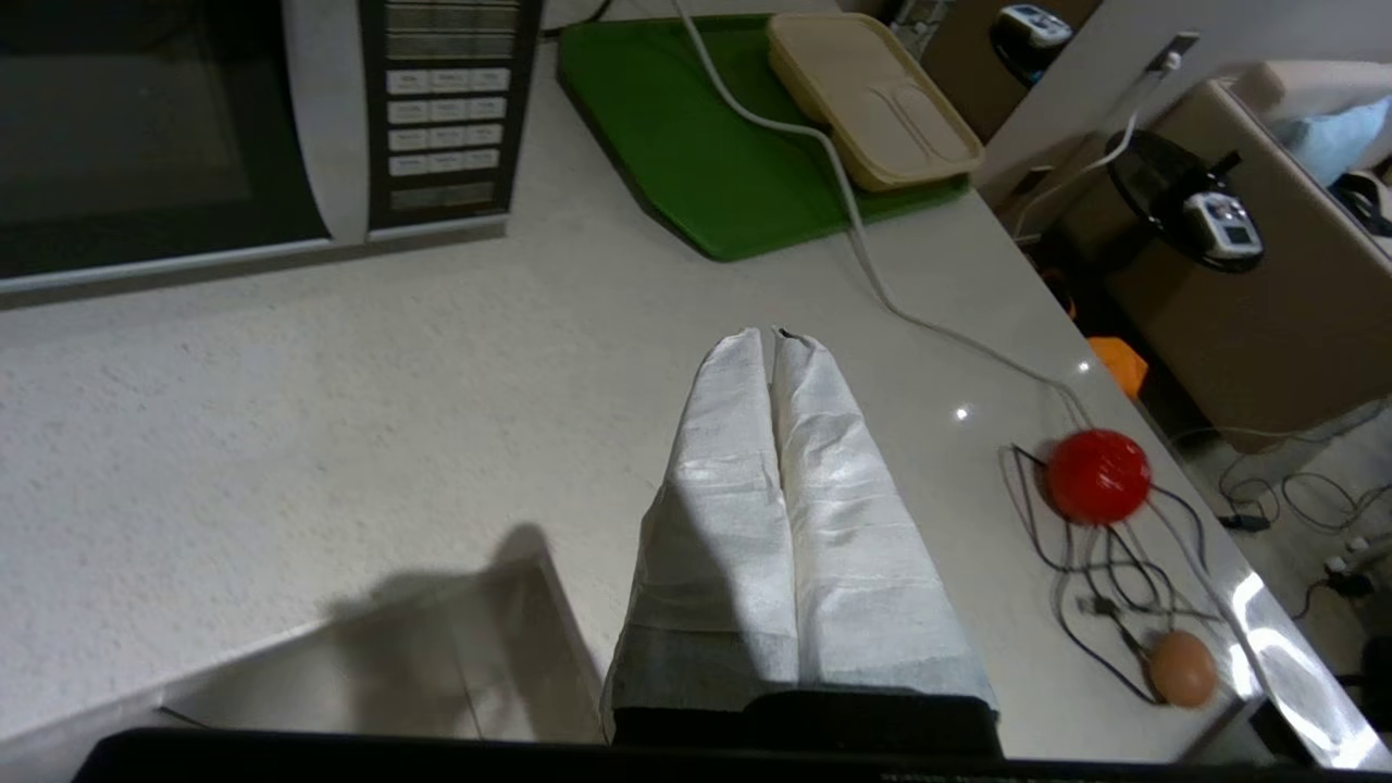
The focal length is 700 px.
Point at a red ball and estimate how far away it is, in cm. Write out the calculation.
Position in the image: (1098, 474)
Edge pixels: (1096, 429), (1096, 525)
Size in the image = 525 - 429 = 96 px
True size ~ 7.7 cm
Distance = focal length * true size / size in the image = 700 * 7.7 / 96 = 56.1 cm
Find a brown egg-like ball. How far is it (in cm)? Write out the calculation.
Position in the image: (1183, 668)
Edge pixels: (1148, 682), (1213, 658)
Size in the image = sqrt((1213 - 1148)**2 + (682 - 658)**2) = 69 px
True size ~ 5.1 cm
Distance = focal length * true size / size in the image = 700 * 5.1 / 69 = 51.7 cm
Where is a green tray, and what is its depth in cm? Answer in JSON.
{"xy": [707, 140], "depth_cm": 65.4}
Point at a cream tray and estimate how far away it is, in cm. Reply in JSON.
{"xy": [869, 99], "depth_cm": 71.2}
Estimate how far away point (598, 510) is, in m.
0.446
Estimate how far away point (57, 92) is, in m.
0.302
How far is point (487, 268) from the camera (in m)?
0.510
